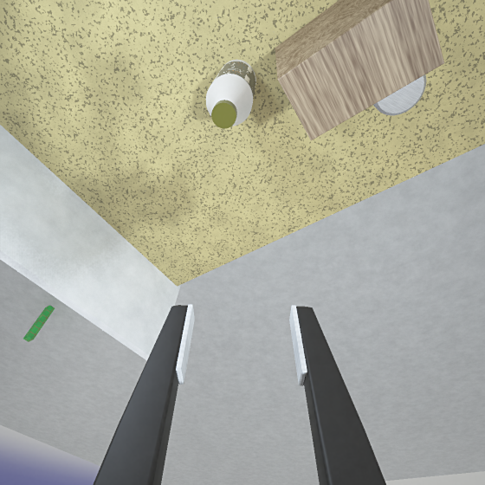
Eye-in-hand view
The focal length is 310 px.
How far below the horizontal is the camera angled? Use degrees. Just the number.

51

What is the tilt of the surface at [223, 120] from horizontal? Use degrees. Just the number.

0

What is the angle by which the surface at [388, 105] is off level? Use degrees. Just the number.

0

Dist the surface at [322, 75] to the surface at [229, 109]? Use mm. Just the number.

113

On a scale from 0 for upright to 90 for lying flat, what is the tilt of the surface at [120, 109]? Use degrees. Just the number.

90

